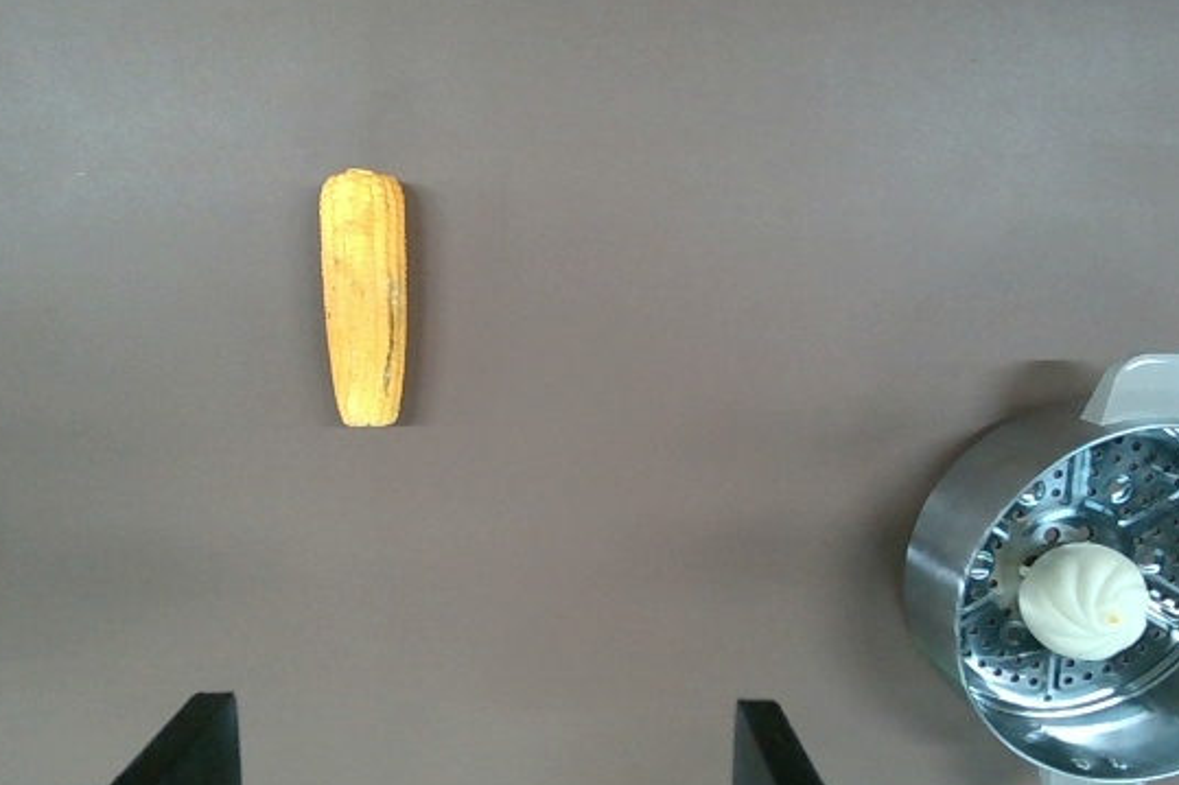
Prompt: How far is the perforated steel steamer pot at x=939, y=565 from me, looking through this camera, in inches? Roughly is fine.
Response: around 21 in

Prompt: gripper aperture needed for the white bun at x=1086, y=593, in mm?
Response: around 76 mm

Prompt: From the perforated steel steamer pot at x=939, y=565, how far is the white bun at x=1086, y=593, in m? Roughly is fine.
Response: around 0.10 m

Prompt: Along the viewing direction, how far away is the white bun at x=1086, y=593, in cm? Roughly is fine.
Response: around 54 cm

